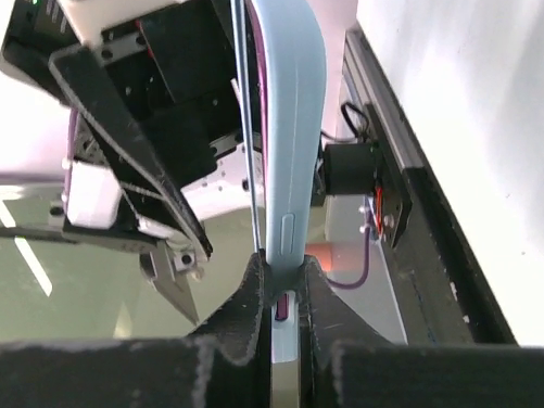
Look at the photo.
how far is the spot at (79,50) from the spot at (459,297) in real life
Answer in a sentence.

A string stretched from the spot at (459,297) to the spot at (79,50) would measure 28.8 centimetres.

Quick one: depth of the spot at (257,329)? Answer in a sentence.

The distance between the lens and the spot at (257,329) is 8.1 centimetres.

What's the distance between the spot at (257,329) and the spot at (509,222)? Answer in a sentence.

The segment joining the spot at (257,329) and the spot at (509,222) has a length of 21.1 centimetres.

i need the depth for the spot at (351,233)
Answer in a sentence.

The spot at (351,233) is at a depth of 70.9 centimetres.

